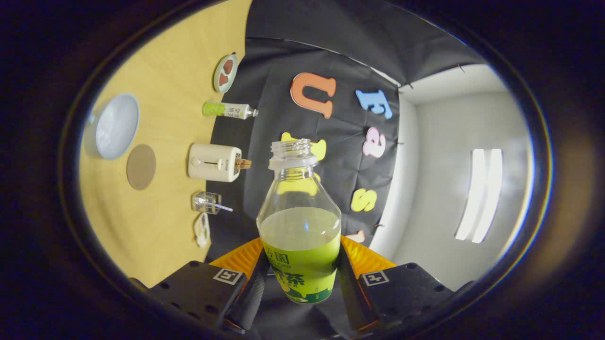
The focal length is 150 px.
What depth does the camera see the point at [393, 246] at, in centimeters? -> About 167.6 cm.
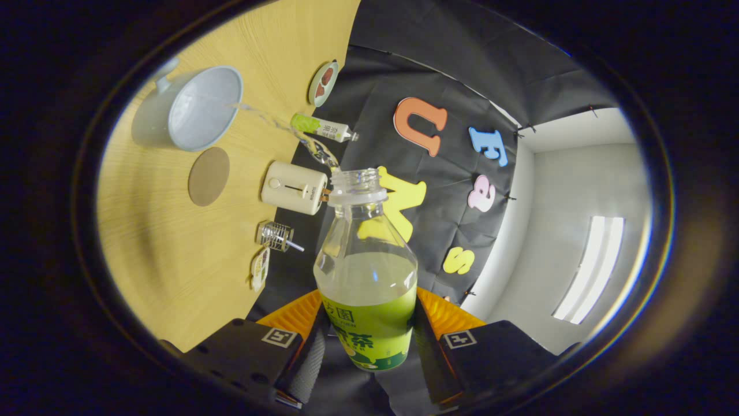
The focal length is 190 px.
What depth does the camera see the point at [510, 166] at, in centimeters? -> About 108.3 cm.
